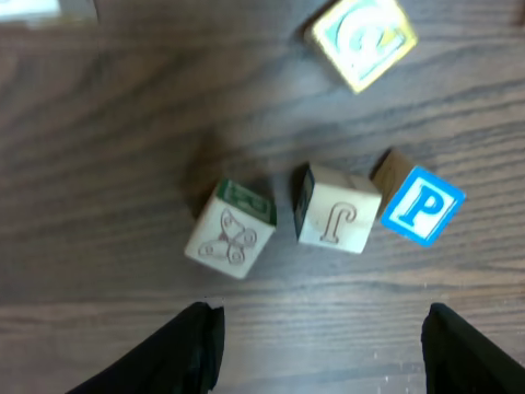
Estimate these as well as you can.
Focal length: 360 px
gripper-frame in-plane fingertip move to the yellow-edged cube at column 363, row 39: Right by 20 mm; up by 67 mm.
end effector approach offset of the yellow-edged cube at column 363, row 39: 71 mm.
gap fingertips the butterfly cube at column 231, row 228: 67 mm.
